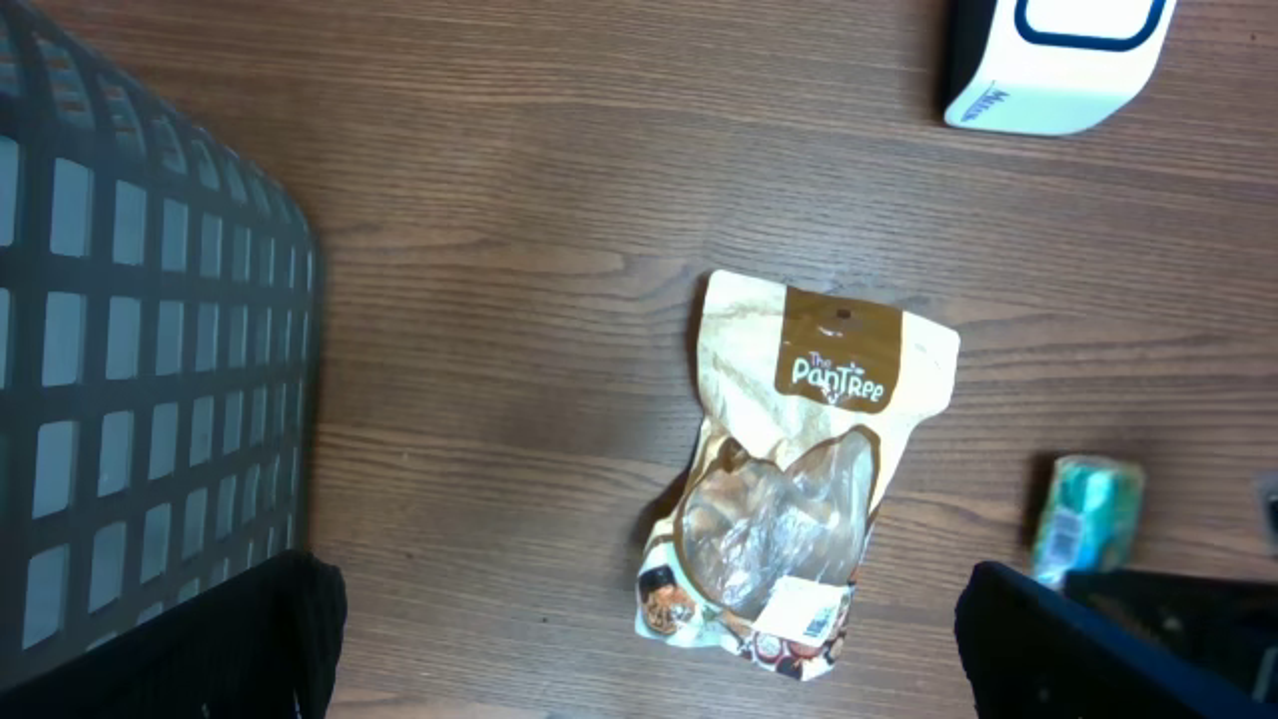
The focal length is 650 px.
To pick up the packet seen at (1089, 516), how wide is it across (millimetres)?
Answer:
Approximately 53 mm.
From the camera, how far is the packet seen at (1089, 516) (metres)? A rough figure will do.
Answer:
Roughly 0.37 m from the viewpoint.
